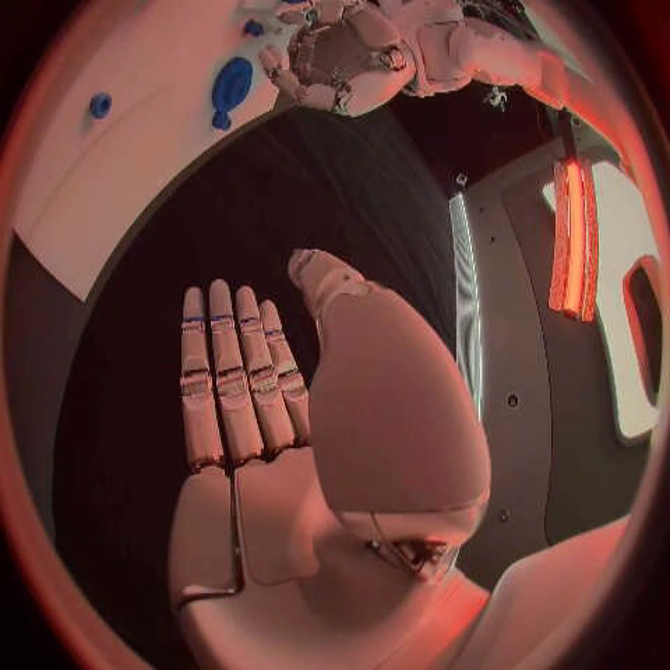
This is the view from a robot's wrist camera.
The real-world distance between the spot at (471,292) and the spot at (483,388) is approximately 0.82 m.
Looking at the spot at (487,365) and the spot at (471,292), the one further back is the spot at (471,292).
In camera coordinates, the spot at (476,203) has a depth of 1.76 m.
Between the spot at (468,157) and the spot at (483,388), the one closer to the camera is the spot at (483,388).
The estimated depth of the spot at (462,217) from the camera is 1.93 m.
